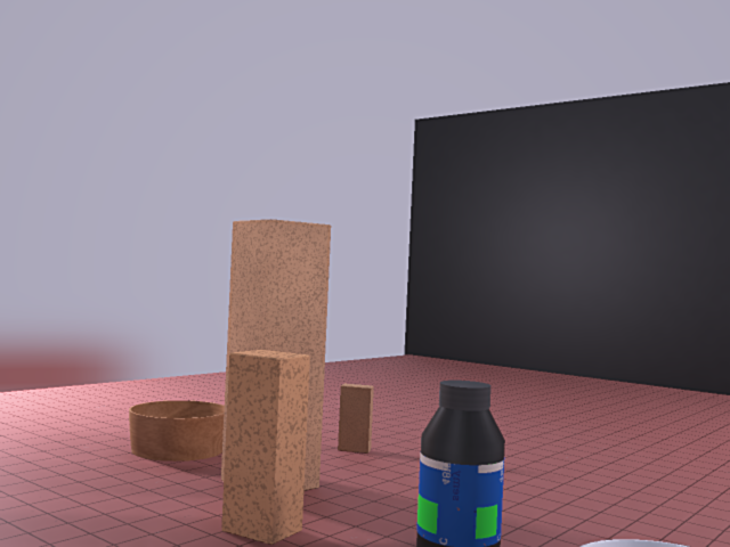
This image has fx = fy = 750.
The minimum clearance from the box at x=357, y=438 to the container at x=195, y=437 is 100 millimeters.
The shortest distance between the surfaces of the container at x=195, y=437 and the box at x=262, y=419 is 154 millimeters.
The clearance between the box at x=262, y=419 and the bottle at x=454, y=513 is 75 millimeters.
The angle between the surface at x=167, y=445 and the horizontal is 83 deg.
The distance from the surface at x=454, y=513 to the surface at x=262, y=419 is 125 millimeters.
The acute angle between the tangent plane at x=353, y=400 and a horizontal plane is 90 deg.
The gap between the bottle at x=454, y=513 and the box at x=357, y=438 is 225 millimeters.
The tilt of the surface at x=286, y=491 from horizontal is 90 deg.
